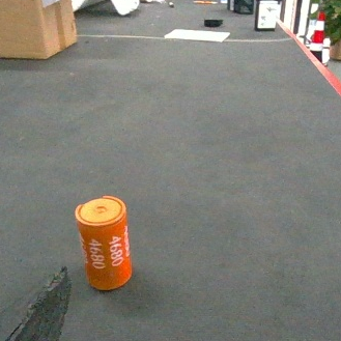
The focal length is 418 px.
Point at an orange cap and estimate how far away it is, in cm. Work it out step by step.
Location: (105, 243)
Edges: (97, 198), (114, 289)
Size in pixels = √((114 − 97)² + (289 − 198)²) = 93 px
True size ≈ 8.9 cm
Depth = focal length × true size ÷ size in pixels = 418 × 8.9 ÷ 93 = 40.0 cm
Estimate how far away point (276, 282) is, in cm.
41.5
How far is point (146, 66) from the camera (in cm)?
111.3
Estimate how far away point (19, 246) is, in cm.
45.7
